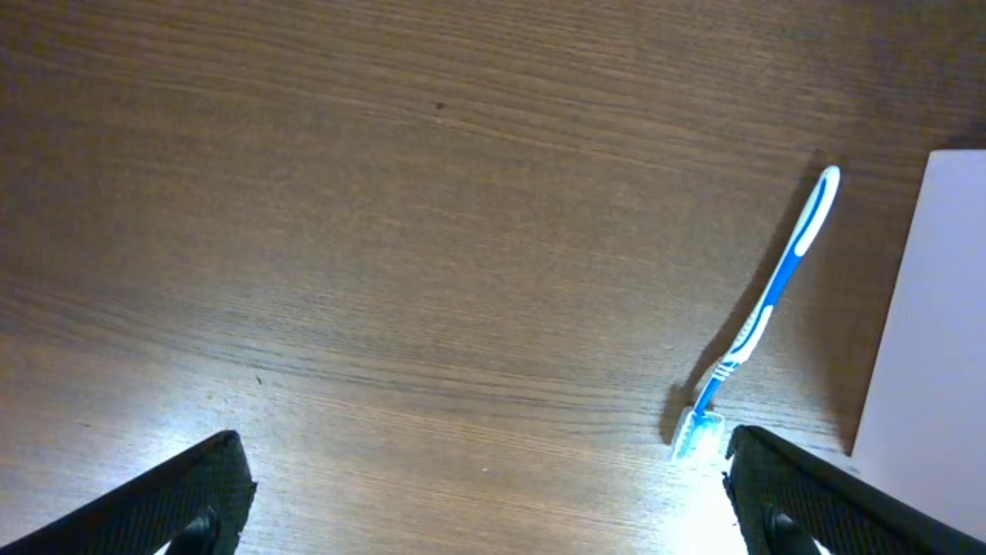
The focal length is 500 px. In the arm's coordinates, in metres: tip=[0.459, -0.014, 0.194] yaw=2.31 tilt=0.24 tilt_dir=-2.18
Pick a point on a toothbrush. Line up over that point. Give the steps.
Toothbrush: pixel (700, 430)
Spot straight below the gripper: (513, 260)
Error right in the picture ≈ 0.115 m
Error up in the picture ≈ -0.101 m
Picture right, in the arm's axes = (cos(yaw), sin(yaw)) = (cos(2.31), sin(2.31)) = (-0.674, 0.739)
Picture up, in the arm's axes = (-sin(yaw), cos(yaw)) = (-0.739, -0.674)
Move = error right × picture right + error up × picture up = 0.115 × (-0.674, 0.739) + (-0.101) × (-0.739, -0.674) = (-0.003, 0.153) m
Goal = tip + move = (0.459, -0.014) + (-0.003, 0.153) = (0.456, 0.139) m
Distance to move = √((-0.003)² + 0.153²) = 0.153 m
Lined up before moving (within 0.02 m)? 0.153 ≥ 0.02, so no
